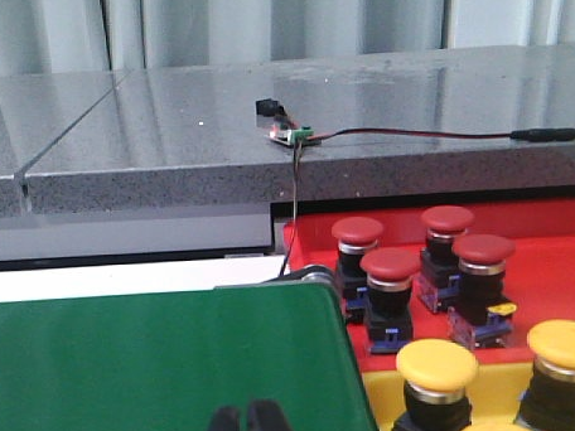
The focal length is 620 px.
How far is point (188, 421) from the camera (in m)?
0.283
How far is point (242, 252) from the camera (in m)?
0.608
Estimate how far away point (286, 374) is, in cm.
31.0
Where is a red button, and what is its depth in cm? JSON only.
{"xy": [387, 265], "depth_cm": 39.1}
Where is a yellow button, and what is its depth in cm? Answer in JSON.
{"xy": [438, 366], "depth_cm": 29.5}
